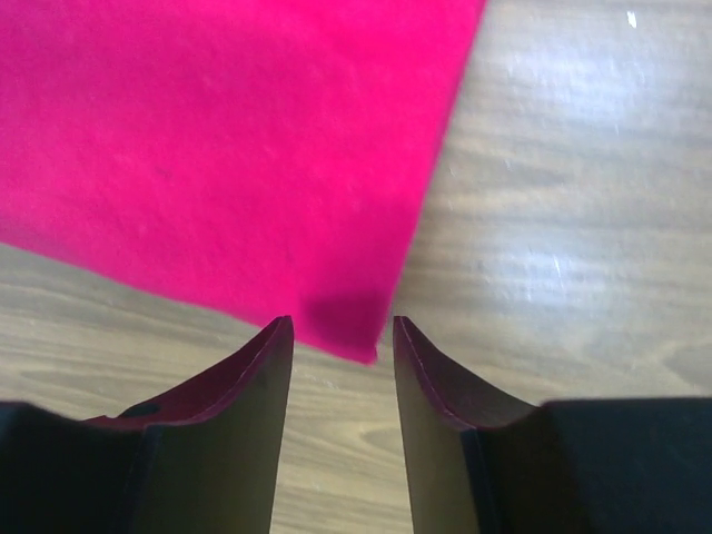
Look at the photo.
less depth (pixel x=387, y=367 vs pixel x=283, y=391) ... pixel x=283, y=391
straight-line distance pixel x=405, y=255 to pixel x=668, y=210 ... 9.8 centimetres
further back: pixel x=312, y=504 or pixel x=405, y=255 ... pixel x=312, y=504
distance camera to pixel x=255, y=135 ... 16.2 centimetres
